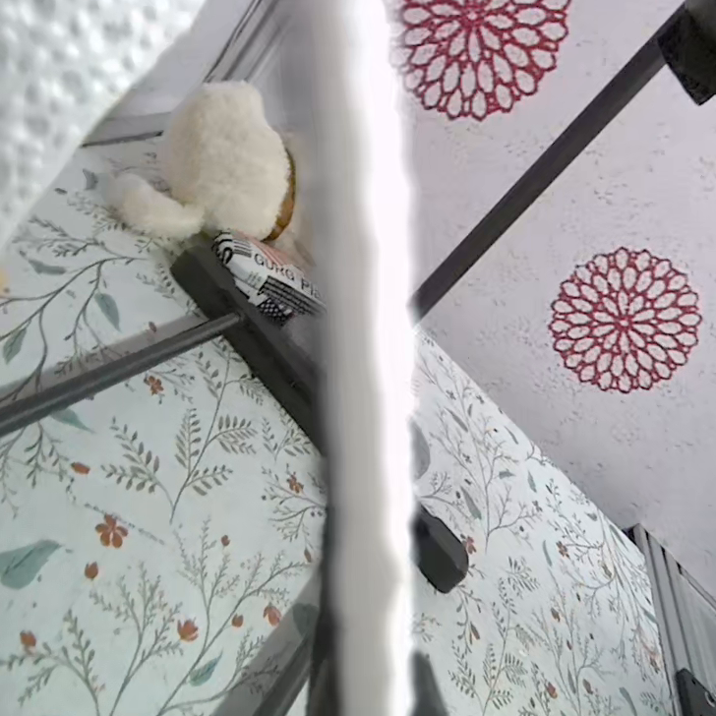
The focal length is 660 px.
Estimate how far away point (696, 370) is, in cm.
81.3
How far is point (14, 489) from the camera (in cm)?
30.9
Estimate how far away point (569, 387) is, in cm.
85.3
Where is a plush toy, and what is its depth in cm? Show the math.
Location: (230, 171)
Edges: (206, 229), (225, 83)
Apparent span = √((225 − 206)² + (229 − 83)²) = 147 px
True span ≈ 12.1 cm
Depth = focal length × true span ÷ apparent span = 660 × 12.1 ÷ 147 = 54.3 cm
